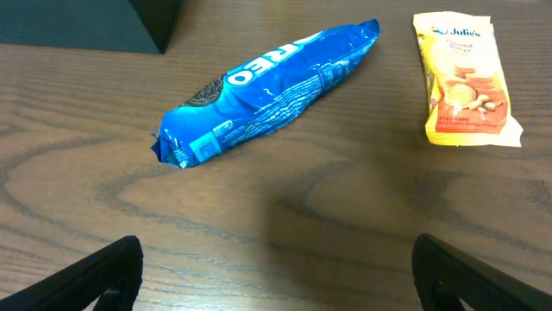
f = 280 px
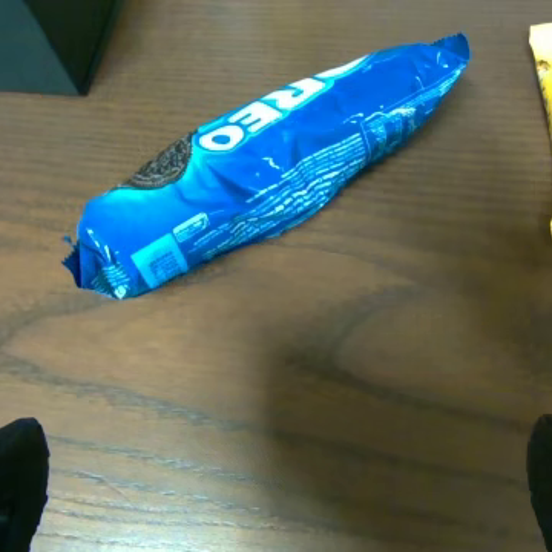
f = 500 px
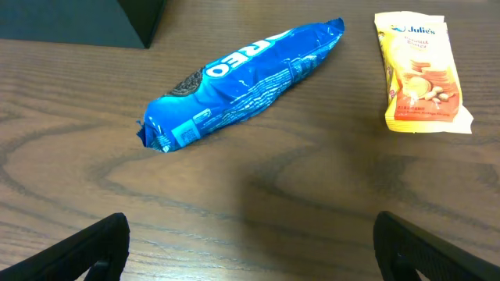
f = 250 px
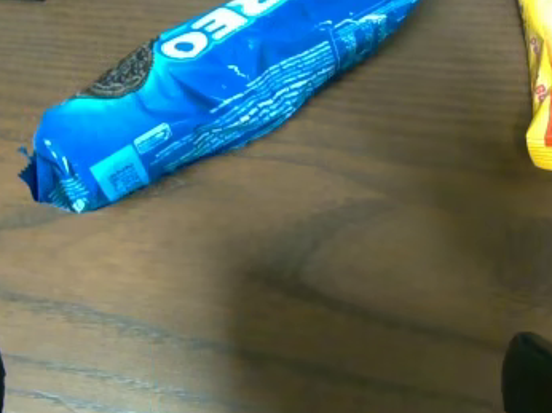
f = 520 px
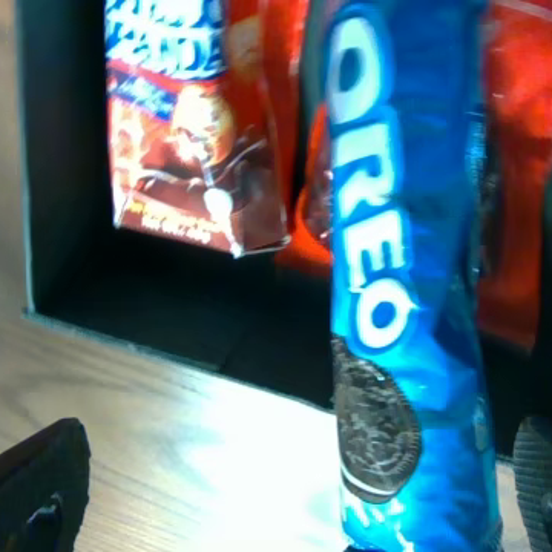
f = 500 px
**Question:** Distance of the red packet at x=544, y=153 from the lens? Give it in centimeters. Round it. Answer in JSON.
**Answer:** {"estimate_cm": 17}

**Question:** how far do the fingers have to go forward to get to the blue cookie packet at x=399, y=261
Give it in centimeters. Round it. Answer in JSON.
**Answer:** {"estimate_cm": 3}

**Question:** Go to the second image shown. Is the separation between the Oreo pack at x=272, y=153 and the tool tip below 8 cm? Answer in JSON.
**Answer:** {"estimate": false}

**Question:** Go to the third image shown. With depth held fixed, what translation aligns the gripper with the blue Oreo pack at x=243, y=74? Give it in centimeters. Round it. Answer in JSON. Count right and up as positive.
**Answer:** {"right_cm": 0, "up_cm": 4}

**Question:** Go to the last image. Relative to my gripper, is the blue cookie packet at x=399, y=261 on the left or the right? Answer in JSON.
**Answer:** {"estimate": "right"}

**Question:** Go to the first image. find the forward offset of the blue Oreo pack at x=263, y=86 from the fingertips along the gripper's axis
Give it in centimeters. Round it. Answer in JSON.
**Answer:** {"estimate_cm": 12}

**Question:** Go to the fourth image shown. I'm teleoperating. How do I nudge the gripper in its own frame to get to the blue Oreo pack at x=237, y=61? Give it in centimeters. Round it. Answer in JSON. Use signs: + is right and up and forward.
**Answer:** {"right_cm": 0, "up_cm": 3, "forward_cm": 12}

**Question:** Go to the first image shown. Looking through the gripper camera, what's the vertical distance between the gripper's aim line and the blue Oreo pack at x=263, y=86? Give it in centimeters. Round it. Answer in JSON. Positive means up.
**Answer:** {"up_cm": 3}

